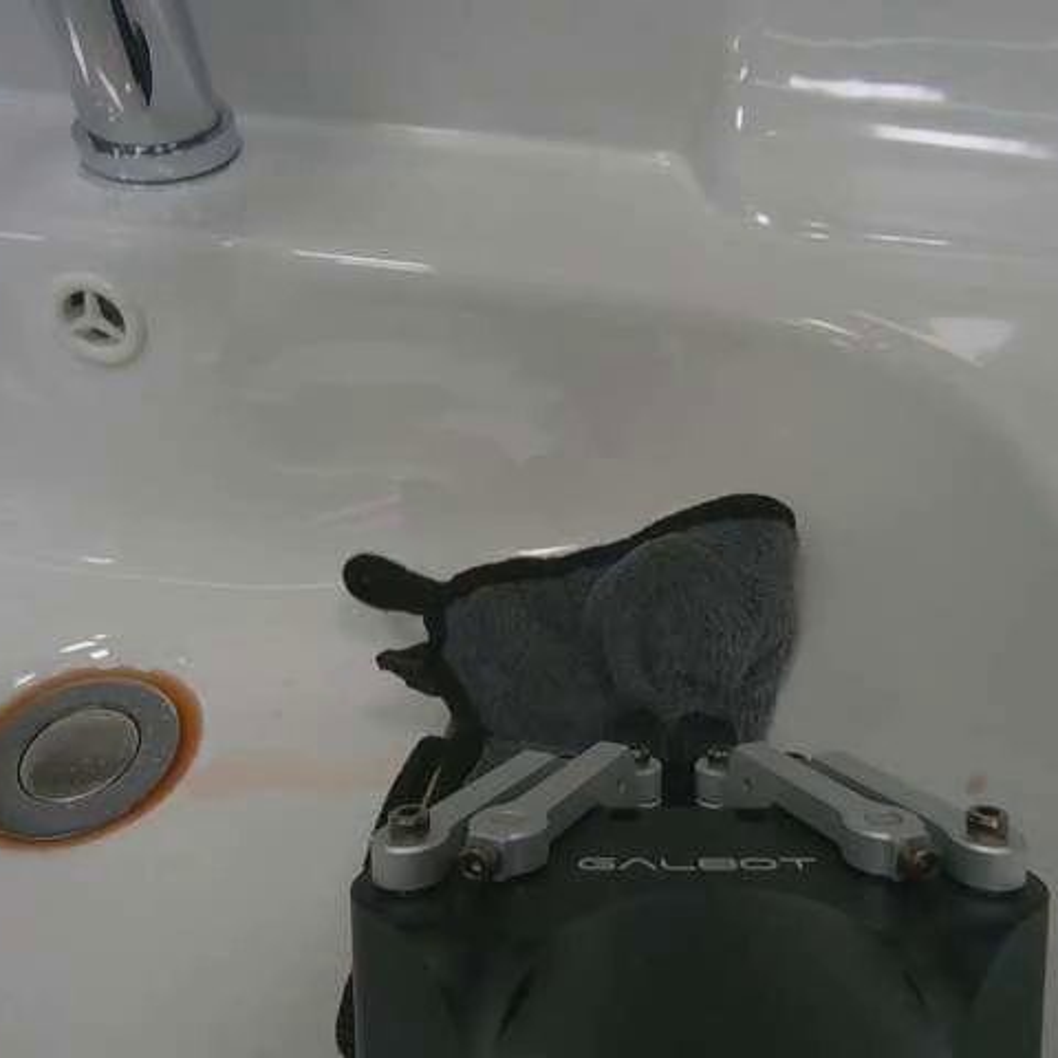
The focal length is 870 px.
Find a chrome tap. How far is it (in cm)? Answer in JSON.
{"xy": [137, 87], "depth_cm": 26.7}
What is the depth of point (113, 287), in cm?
26.6
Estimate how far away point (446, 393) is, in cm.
27.9
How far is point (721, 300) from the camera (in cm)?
26.2
